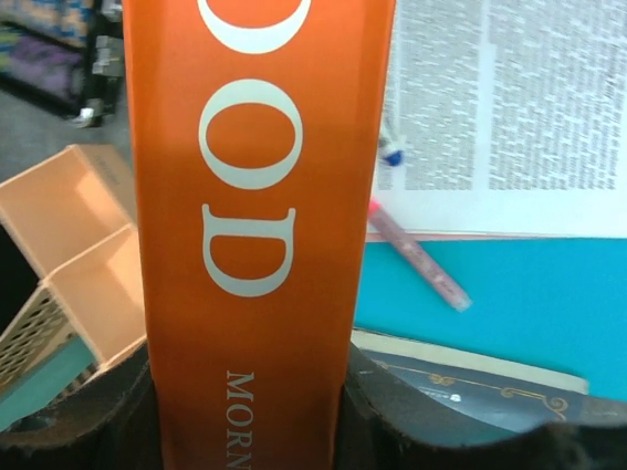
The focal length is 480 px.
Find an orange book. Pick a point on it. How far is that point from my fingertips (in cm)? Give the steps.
Where the fingertips would meet: at (248, 326), depth ≈ 14.9 cm
Orange book: at (254, 221), depth ≈ 8.0 cm
Forward = object depth - fingertip depth = 8.0 - 14.9 = -6.9 cm
Right of the fingertips ≈ 0.2 cm
Down from the fingertips ≈ -2.6 cm
Straight-line distance = √(forward² + right² + down²) = √((-6.9)² + 0.2² + (-2.6)²) = 7.4 cm
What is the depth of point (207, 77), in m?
0.07
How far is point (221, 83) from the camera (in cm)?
7.2
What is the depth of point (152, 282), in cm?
8.6
